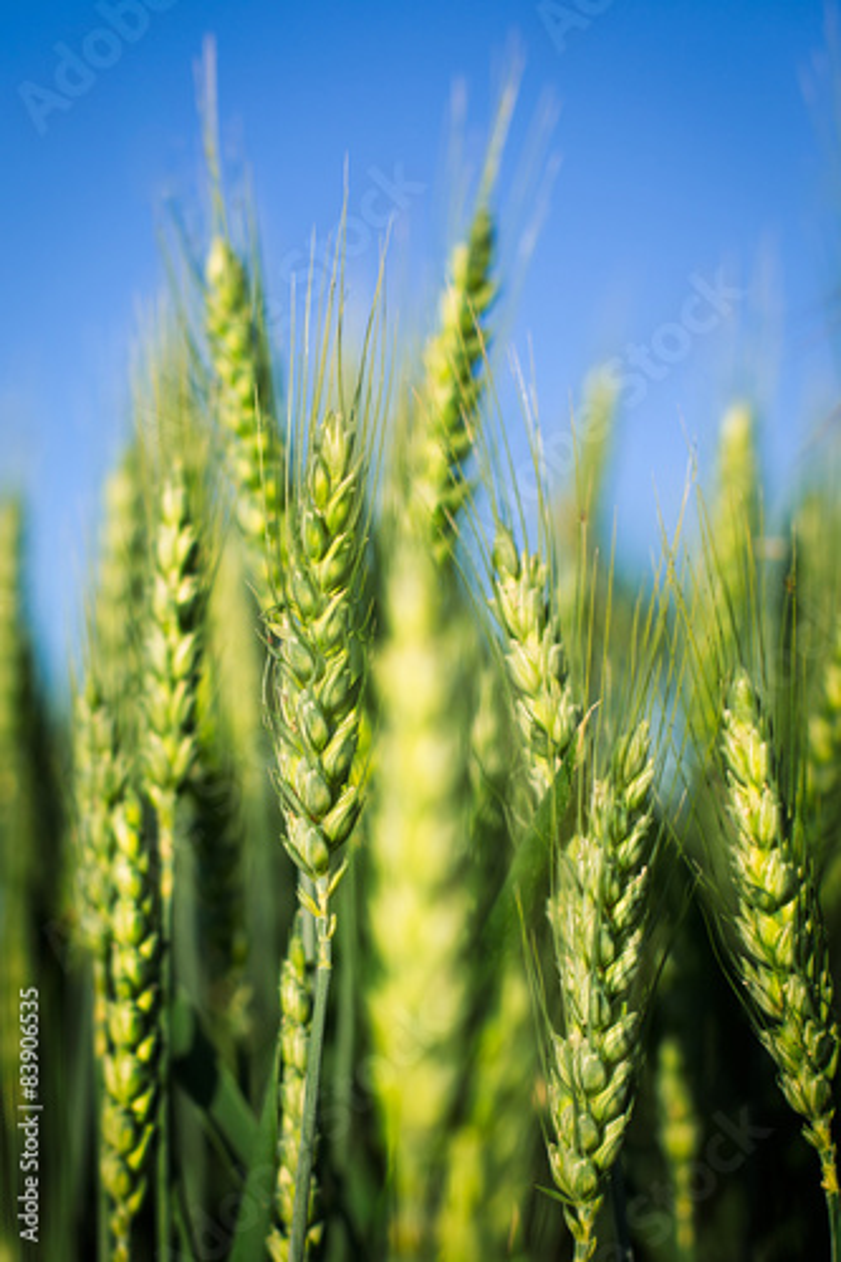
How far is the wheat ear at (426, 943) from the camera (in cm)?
27.4
